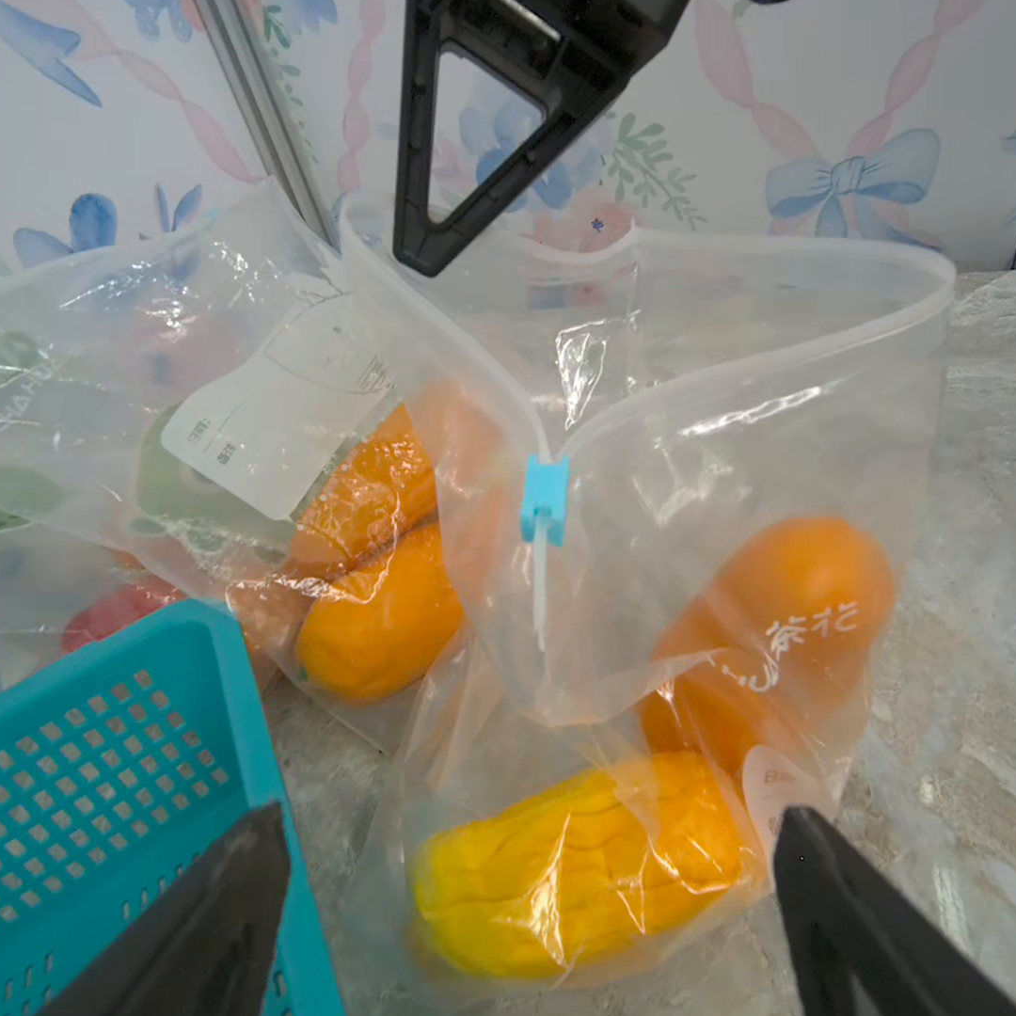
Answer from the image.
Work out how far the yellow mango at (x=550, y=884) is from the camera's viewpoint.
8.3 in.
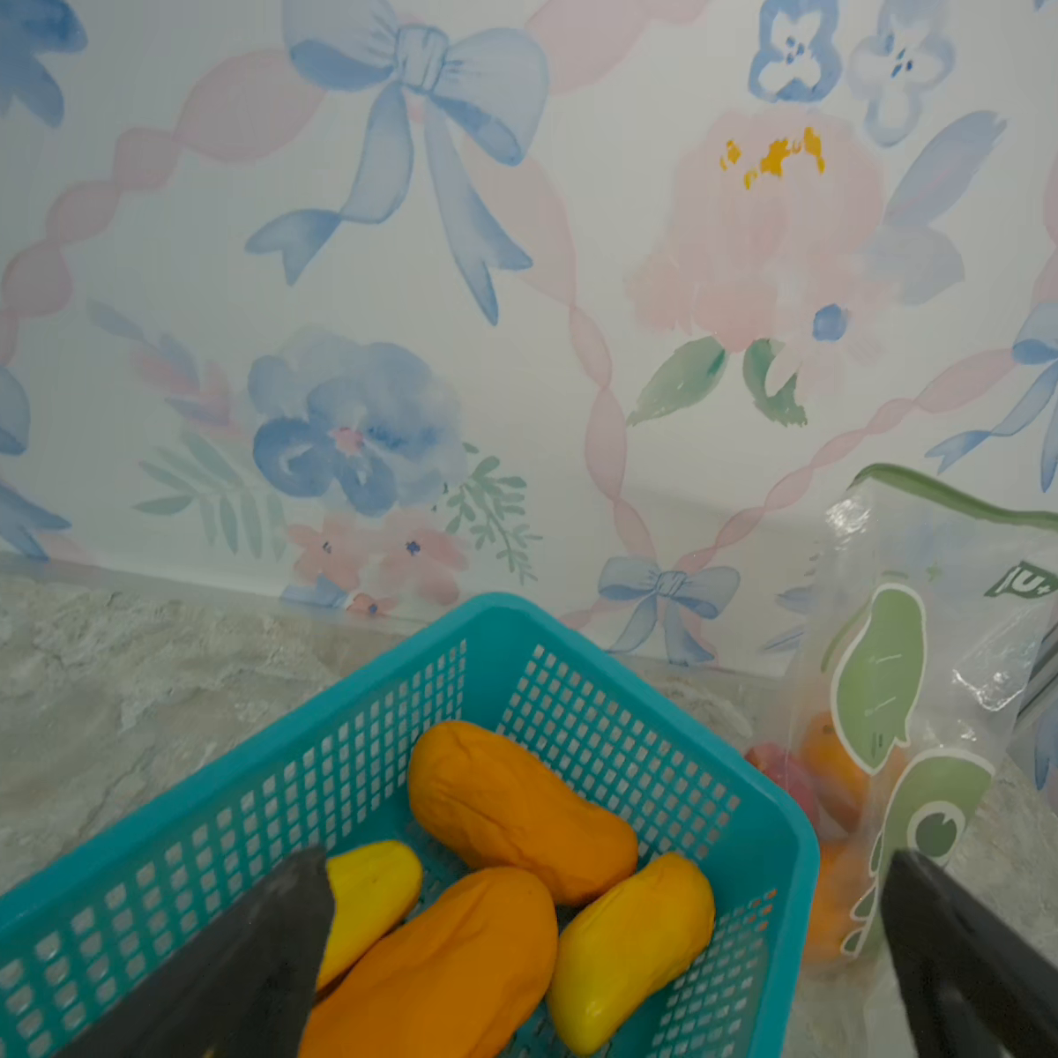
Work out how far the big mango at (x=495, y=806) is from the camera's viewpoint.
13.6 in.
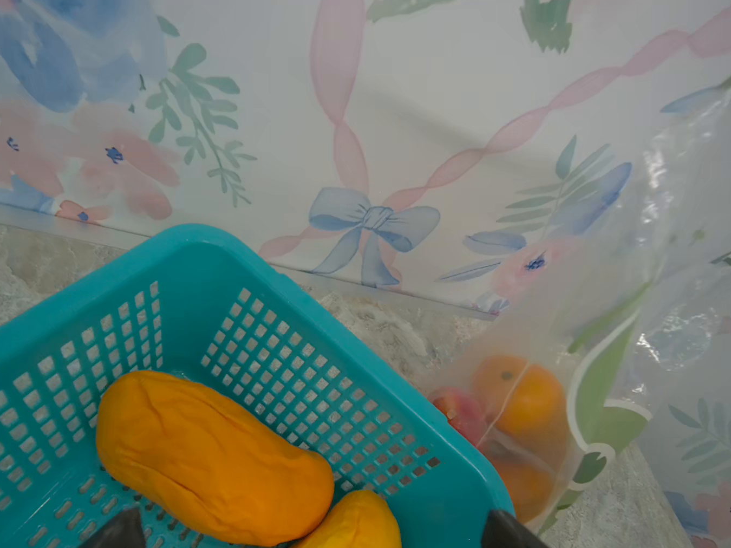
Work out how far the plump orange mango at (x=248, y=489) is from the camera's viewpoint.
8.2 in.
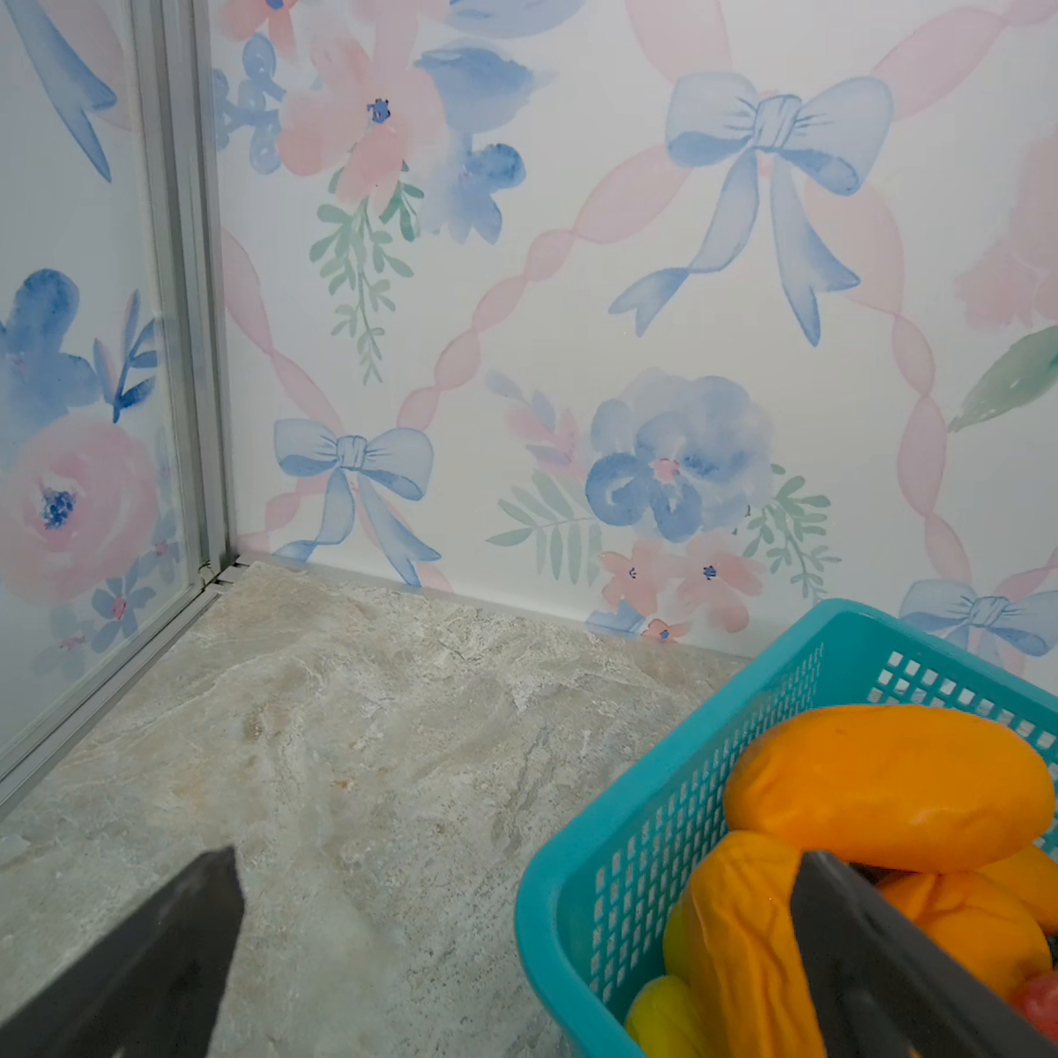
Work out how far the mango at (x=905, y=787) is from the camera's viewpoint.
10.6 in.
